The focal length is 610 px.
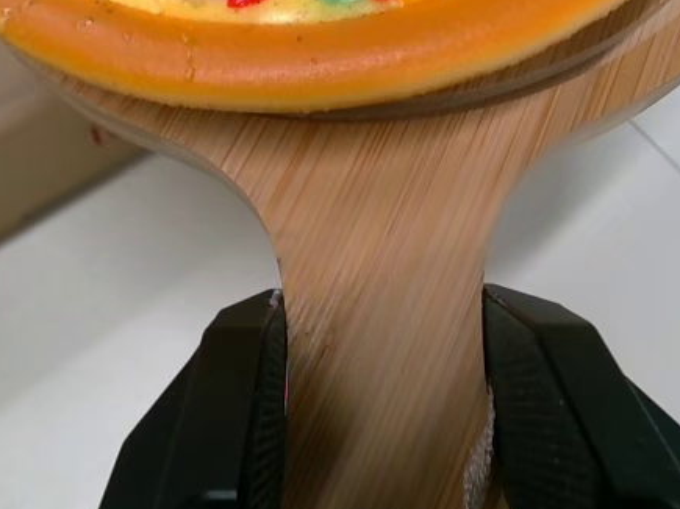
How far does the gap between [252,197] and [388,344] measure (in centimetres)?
3.2

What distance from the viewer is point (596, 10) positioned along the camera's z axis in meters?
0.09

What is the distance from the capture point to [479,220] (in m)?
0.10

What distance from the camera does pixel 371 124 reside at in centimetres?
10.1

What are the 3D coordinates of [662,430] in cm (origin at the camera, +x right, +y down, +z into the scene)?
(3.3, 1.8, 6.3)

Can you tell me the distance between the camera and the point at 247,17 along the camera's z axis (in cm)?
9.4

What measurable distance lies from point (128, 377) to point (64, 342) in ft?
0.07

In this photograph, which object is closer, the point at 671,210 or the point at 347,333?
the point at 347,333

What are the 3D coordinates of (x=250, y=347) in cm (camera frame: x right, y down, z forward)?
(-1.1, 1.1, 7.5)

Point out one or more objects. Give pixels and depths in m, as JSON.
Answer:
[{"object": "wooden peel", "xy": [383, 222], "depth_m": 0.096}]

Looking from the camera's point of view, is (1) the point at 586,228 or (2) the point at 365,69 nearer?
(2) the point at 365,69

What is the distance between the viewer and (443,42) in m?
0.08

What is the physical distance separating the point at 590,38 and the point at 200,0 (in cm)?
6.4

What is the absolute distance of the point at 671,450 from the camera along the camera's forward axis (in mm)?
62

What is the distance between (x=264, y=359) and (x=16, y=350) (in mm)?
139

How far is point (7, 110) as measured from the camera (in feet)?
0.53

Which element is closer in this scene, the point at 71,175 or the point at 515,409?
the point at 515,409

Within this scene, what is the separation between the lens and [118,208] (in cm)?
20.2
